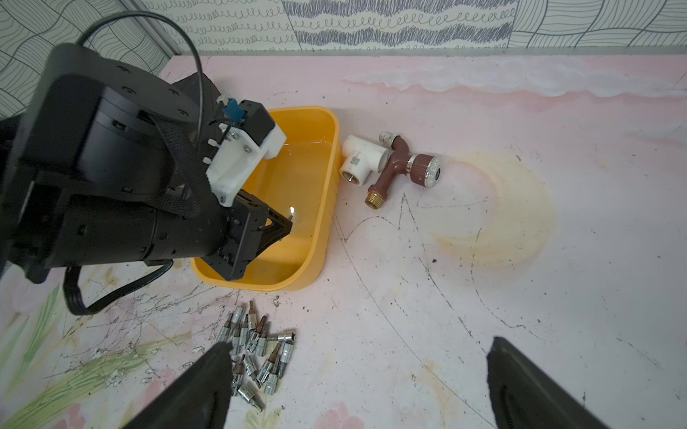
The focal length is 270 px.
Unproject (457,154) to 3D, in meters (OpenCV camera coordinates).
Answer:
(0.161, -0.079, 0.369)

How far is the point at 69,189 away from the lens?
15.7 centimetres

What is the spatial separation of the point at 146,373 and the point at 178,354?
0.044 metres

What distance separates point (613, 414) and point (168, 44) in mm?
1004

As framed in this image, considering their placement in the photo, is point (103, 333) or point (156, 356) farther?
point (103, 333)

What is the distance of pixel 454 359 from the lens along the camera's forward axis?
0.913ft

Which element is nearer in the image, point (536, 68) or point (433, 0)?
point (536, 68)

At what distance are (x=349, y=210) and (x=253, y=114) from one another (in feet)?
0.587

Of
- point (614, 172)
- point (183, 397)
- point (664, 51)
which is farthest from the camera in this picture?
point (664, 51)

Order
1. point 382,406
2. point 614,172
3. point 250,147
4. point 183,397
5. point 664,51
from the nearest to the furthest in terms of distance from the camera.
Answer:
point 183,397
point 250,147
point 382,406
point 614,172
point 664,51

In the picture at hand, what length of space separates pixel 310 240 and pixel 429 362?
7.67 inches

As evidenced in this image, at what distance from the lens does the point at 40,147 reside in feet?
0.472

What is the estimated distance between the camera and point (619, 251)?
27.3 centimetres

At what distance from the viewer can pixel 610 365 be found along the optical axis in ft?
0.793

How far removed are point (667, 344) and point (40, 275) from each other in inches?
19.05

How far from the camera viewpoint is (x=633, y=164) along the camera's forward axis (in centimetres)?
30.1

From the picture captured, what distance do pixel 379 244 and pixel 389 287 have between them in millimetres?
52

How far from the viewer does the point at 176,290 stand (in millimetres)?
403

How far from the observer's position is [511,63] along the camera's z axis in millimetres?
407

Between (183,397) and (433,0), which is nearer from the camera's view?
(183,397)

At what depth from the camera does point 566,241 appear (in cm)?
29.0

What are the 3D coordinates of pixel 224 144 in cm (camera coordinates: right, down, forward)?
(-10.6, -5.9, 24.7)

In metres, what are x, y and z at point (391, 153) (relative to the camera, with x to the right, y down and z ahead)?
(0.069, -0.081, 0.376)
